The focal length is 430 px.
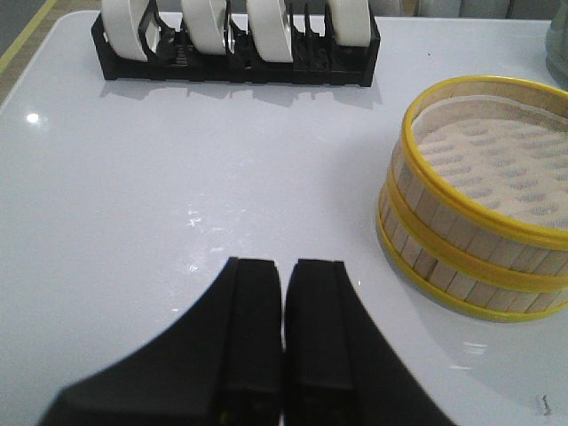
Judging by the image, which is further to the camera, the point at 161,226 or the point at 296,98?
the point at 296,98

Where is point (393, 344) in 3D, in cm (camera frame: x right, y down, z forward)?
(9.8, 13.6, 39.4)

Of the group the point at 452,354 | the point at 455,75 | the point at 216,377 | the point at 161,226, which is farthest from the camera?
the point at 455,75

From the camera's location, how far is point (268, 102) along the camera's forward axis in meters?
0.631

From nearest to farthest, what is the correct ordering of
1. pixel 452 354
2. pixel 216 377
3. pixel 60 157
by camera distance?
1. pixel 216 377
2. pixel 452 354
3. pixel 60 157

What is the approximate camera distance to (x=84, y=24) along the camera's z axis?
0.756 meters

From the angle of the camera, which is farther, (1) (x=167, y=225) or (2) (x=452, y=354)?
(1) (x=167, y=225)

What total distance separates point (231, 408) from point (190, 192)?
448 millimetres

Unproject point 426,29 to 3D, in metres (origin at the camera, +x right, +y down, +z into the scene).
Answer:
(0.256, -0.295, 0.791)

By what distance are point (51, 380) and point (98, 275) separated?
10.0 centimetres

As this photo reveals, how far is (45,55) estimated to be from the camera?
0.686 metres

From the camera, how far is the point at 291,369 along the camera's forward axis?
0.080m

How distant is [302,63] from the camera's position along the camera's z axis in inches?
25.81

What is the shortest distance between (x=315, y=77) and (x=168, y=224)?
32.3cm

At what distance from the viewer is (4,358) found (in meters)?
0.372

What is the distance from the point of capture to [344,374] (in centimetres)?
7.5

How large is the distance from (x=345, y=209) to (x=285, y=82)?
0.839ft

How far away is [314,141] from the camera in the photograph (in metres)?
0.577

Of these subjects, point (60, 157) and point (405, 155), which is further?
point (60, 157)

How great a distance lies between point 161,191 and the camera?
50.5 centimetres

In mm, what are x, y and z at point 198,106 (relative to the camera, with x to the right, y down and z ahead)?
(-122, -124, 618)

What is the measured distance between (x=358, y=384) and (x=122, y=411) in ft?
0.120

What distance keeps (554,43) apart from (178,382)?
2.676 ft
